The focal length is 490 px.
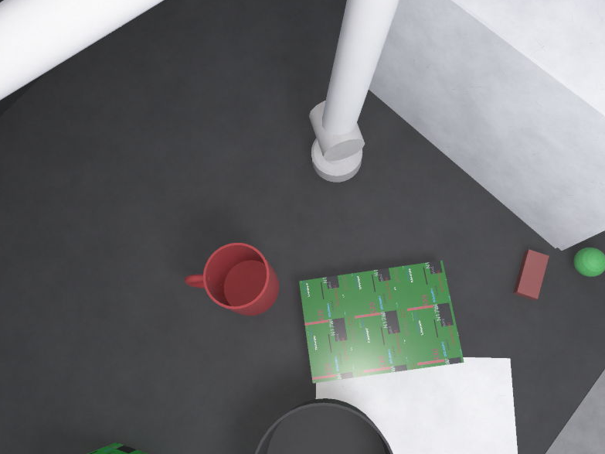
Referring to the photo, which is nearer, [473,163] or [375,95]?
[473,163]

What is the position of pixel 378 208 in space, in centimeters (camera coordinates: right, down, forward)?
(11.3, -2.8, 73.0)

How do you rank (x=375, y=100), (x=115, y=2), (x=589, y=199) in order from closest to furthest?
(x=115, y=2)
(x=589, y=199)
(x=375, y=100)

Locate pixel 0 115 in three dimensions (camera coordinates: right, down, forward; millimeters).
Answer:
(-503, -185, 814)

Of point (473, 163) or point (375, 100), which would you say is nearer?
point (473, 163)

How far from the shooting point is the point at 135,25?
84.3cm

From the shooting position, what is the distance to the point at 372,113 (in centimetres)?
77.0

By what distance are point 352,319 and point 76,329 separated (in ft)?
1.32

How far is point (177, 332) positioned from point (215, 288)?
10.6cm

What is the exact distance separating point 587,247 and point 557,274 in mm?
53

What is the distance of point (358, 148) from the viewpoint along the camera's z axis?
65.3cm

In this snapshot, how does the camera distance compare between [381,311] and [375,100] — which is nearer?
[381,311]

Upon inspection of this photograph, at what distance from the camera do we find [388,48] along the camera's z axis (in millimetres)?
648

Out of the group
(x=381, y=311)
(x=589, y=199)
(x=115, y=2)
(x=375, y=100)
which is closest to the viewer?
(x=115, y=2)

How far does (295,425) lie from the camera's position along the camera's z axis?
65.6 centimetres

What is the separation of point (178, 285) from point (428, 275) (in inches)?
14.14

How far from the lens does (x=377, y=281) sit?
2.209ft

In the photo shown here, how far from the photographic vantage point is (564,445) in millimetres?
1474

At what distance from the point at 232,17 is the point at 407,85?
1.132 feet

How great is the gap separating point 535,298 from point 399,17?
41.1 centimetres

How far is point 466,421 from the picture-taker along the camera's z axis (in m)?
0.65

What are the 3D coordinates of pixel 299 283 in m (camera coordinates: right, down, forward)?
(-0.004, 0.079, 0.680)

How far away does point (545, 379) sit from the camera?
0.65 m
